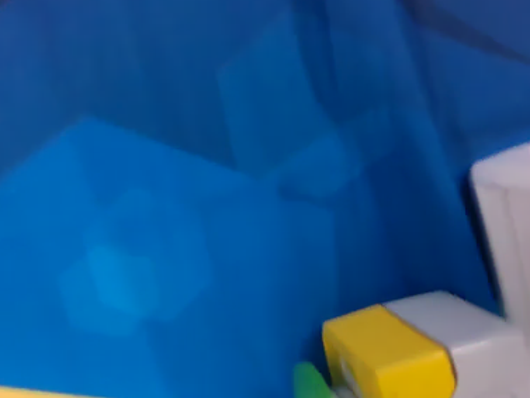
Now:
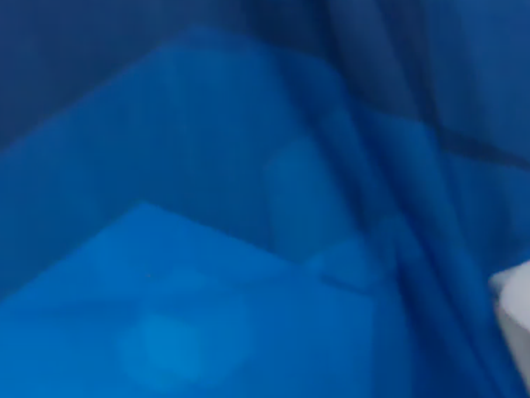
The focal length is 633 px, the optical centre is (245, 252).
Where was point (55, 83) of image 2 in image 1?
[25, 23]
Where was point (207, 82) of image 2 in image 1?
[196, 25]
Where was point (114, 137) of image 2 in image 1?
[94, 86]
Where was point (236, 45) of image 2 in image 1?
out of view
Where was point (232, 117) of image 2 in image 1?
[223, 64]
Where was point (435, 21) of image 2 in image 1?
out of view
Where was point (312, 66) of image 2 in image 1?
[303, 11]
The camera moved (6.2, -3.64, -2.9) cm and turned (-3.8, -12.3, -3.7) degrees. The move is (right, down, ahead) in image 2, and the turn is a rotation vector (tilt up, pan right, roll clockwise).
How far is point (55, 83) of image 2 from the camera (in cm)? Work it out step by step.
Match in image 1: (25, 23)
Lens distortion: small
Without the rotation = (25, 23) rotated by (3.8, 12.3, 3.7) degrees = (181, -23)
Disparity in x = 181 - 55 = 126 px
Pixels from centre = 181 - 245 = -64 px
Depth = (focal length * move right - pixels from centre * move ahead) / disparity = (633 * 6.2 - (-64) * (-2.9)) / 126 = (3924.6 - 185.6) / 126 = 3739 / 126 = 29.7 cm
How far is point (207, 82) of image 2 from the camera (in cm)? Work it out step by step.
Match in image 1: (196, 25)
Lens distortion: small
Without the rotation = (196, 25) rotated by (3.8, 12.3, 3.7) degrees = (350, -24)
Disparity in x = 350 - 207 = 143 px
Pixels from centre = 350 - 245 = 105 px
Depth = (focal length * move right - pixels from centre * move ahead) / disparity = (633 * 6.2 - 105 * (-2.9)) / 143 = (3924.6 - (-304.5)) / 143 = 4229.1 / 143 = 29.6 cm
